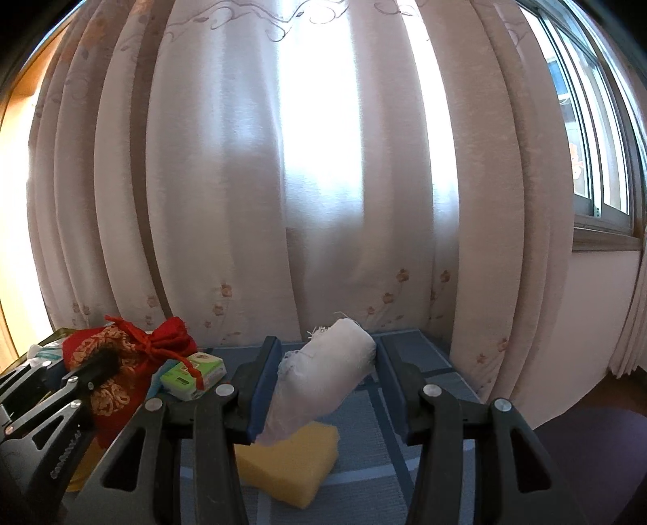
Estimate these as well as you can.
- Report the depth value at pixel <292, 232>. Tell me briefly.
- The depth is 0.296 metres.
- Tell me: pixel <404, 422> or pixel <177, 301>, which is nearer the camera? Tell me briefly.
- Going with pixel <404, 422>.
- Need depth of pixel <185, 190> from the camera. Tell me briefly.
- Depth: 0.256 metres.
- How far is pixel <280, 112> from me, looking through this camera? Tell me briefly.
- Depth: 0.251 metres.
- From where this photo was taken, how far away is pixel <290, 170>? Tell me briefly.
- Its depth is about 0.273 metres.
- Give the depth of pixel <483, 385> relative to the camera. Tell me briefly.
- Around 0.226 metres.
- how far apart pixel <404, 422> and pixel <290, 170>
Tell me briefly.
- I'd say 0.278 metres.
